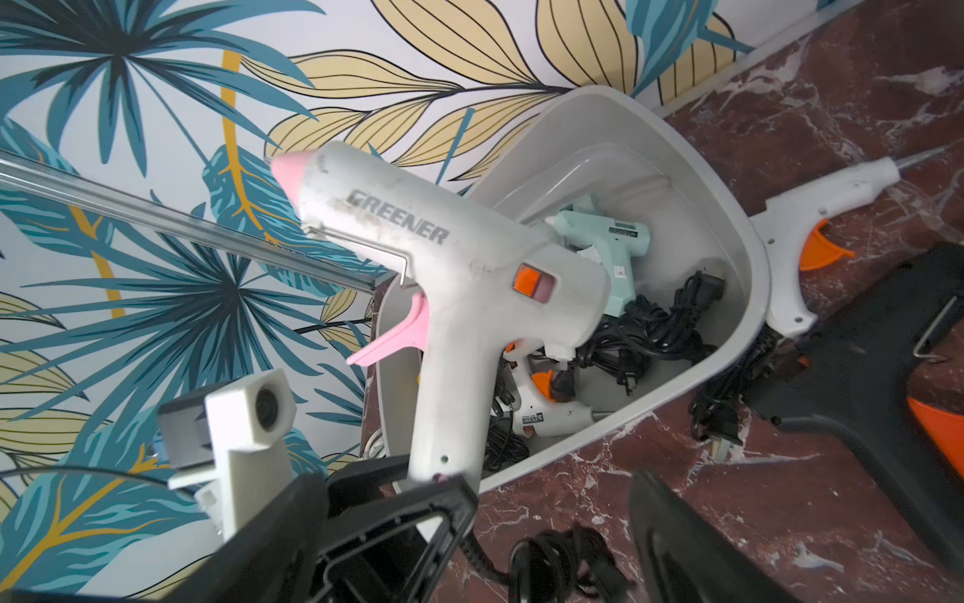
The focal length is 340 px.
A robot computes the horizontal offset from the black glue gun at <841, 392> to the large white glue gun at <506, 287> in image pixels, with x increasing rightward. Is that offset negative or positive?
negative

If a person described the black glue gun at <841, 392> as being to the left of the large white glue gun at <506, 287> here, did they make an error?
yes

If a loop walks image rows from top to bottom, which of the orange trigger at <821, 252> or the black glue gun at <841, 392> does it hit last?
the black glue gun

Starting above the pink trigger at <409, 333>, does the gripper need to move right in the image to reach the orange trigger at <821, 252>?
yes

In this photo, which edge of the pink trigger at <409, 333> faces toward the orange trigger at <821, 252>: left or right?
right

